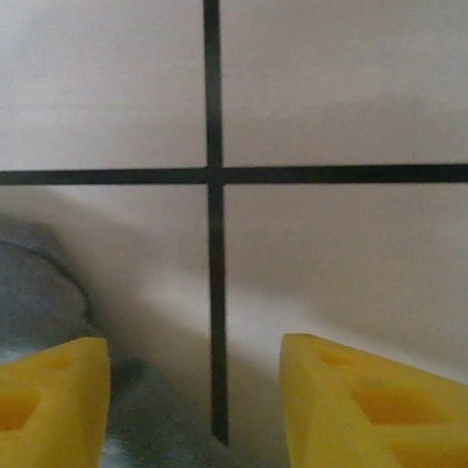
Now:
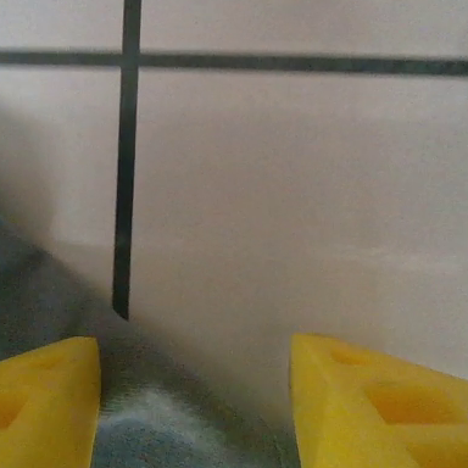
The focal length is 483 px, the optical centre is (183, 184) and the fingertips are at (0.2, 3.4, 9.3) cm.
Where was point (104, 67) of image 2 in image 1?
[193, 183]
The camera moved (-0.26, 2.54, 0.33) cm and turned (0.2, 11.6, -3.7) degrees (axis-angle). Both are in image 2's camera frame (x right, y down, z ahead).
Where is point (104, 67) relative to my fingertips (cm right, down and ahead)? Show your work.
Same point in image 1: (193, 183)
Lens distortion: small
Corrected for the turn = (193, 183) rotated by (-0.2, -11.6, 3.7) degrees = (94, 182)
Disparity in y = 182 - 67 = 115 px
Pixels from centre = 182 - 184 = -2 px
Depth = (focal length * move down - pixels from centre * move ahead) / disparity = (483 * 2.54 - (-2) * 0.33) / 115 = (1226.82 - (-0.66)) / 115 = 1227.48 / 115 = 10.7 cm
Right of the camera = (x - centre x) * depth / focal length = (104 - 183) * 10.7 / 483 = -1.8 cm
Down from the camera = (y - centre y) * depth / focal length = (67 - 184) * 10.7 / 483 = -2.6 cm
From the fingertips = (right, down, depth) - fingertips = (-1.8, -2.6, 10.7) - (0.2, 3.4, 9.3) = (-2.0, -6.0, 1.4) cm
Would closing now pinch that exact spot? no
